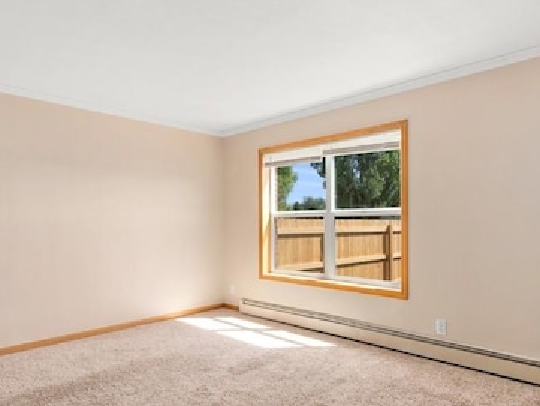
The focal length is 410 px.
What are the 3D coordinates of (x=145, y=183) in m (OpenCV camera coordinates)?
(-1.41, -0.21, 4.70)

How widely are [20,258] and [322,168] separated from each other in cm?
312

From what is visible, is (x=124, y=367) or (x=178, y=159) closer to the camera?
(x=124, y=367)

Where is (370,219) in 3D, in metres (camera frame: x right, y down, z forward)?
(1.04, 0.18, 4.24)

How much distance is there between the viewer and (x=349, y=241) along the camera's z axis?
14.7ft

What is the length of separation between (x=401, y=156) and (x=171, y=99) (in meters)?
2.27

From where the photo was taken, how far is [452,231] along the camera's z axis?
3365mm

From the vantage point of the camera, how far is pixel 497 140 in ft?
10.3

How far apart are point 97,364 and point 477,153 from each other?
3.49 m

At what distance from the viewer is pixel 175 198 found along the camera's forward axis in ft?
16.3

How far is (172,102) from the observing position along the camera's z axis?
4210 millimetres

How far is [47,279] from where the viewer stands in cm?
390

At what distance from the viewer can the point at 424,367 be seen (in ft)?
10.5

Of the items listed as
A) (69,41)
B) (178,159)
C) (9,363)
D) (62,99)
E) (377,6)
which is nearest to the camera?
(377,6)

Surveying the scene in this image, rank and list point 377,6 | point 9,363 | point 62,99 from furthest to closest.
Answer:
point 62,99 → point 9,363 → point 377,6

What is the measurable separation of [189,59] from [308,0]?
3.75ft

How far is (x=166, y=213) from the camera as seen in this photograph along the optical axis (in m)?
4.88

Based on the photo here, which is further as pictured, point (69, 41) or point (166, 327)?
point (166, 327)

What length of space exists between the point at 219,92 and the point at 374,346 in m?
2.77

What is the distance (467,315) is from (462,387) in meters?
0.62

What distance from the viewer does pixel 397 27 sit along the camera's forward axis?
8.67 ft

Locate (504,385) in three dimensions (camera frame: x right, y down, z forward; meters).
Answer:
(1.65, 1.29, 2.82)

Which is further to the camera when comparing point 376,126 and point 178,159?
point 178,159
